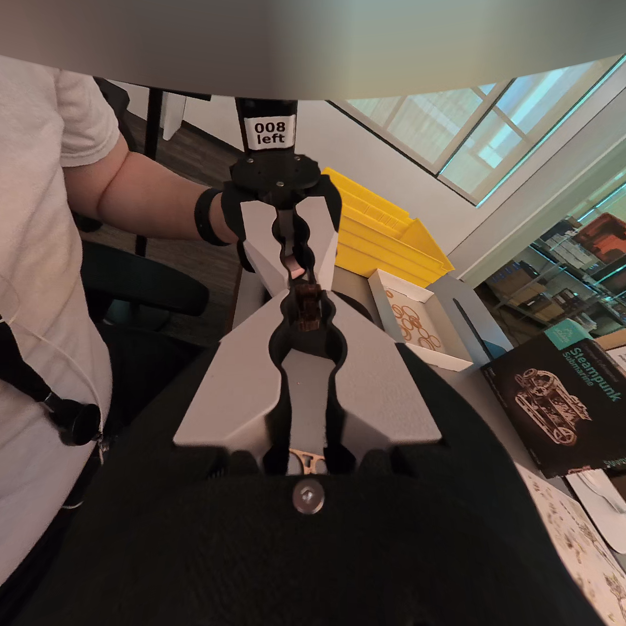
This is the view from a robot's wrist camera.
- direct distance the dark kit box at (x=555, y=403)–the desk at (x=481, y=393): 103 millimetres
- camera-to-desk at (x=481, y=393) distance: 491 millimetres
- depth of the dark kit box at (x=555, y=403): 426 millimetres
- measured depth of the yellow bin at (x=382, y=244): 481 millimetres
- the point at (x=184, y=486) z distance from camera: 55 millimetres
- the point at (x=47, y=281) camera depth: 193 millimetres
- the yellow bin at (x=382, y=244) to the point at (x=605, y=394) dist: 396 millimetres
